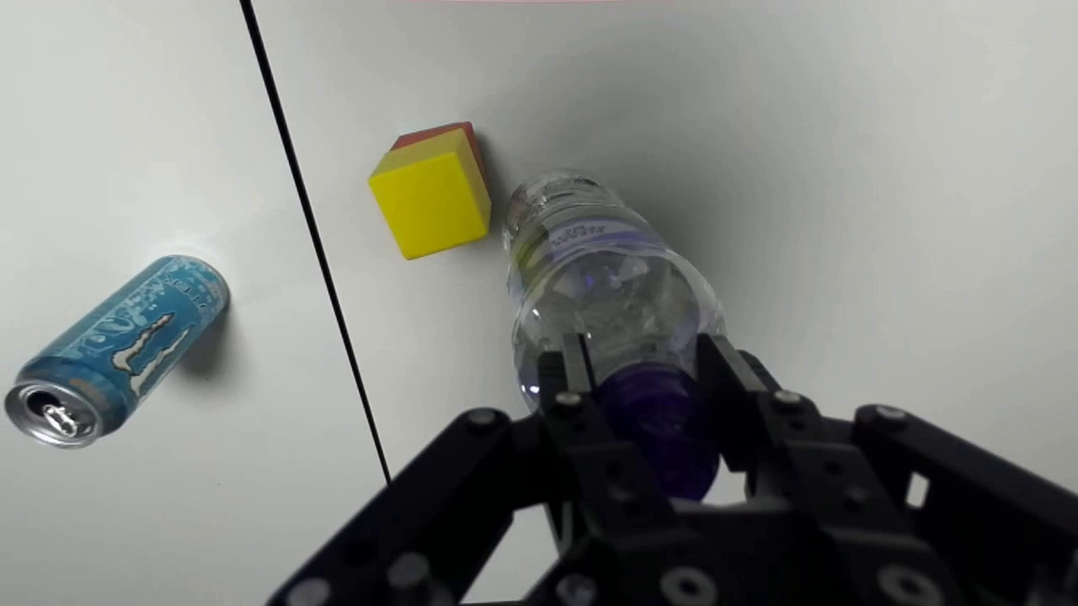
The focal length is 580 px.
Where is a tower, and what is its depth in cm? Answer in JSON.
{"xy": [432, 203], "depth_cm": 30.2}
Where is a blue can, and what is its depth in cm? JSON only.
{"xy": [125, 344], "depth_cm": 38.2}
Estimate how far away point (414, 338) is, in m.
0.525
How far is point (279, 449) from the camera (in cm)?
59.7
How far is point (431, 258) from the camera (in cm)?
48.4
